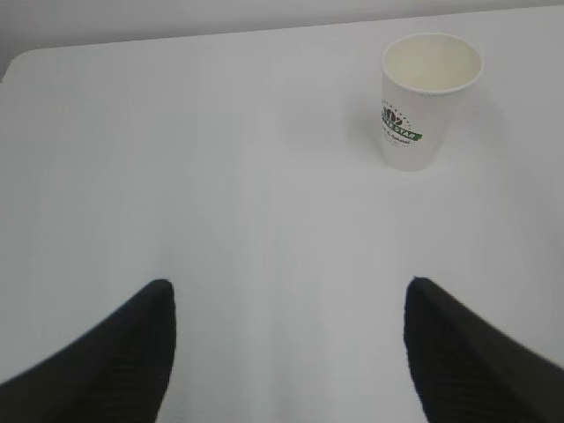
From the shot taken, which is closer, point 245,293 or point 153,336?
point 153,336

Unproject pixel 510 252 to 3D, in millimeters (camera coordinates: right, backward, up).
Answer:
(204, -390, -50)

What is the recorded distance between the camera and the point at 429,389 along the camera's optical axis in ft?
0.325

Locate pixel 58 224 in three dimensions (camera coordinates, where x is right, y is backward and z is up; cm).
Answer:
(-22.3, -43.5, -2.7)

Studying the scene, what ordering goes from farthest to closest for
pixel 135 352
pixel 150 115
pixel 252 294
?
1. pixel 150 115
2. pixel 252 294
3. pixel 135 352

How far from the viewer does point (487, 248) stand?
15.54 inches

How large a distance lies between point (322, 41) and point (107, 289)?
42.6 centimetres

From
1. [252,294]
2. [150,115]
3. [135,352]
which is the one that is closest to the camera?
[135,352]

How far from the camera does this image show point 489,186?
0.437m

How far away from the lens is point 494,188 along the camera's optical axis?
1.428 feet

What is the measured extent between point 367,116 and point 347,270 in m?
0.206

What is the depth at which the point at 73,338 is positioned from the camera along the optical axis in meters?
0.365

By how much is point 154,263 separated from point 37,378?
0.342 meters

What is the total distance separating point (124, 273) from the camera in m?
0.398

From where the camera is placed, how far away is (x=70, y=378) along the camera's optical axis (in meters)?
0.071

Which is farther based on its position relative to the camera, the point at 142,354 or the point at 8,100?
the point at 8,100

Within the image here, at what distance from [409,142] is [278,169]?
0.137 meters

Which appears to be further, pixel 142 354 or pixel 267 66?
pixel 267 66

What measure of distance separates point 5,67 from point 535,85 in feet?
2.421

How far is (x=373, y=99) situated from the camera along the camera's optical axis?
1.733ft

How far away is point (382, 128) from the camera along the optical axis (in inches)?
17.21

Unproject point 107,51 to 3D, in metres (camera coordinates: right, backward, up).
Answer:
(-0.245, -0.614, 0.204)

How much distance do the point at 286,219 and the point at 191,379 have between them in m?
0.165
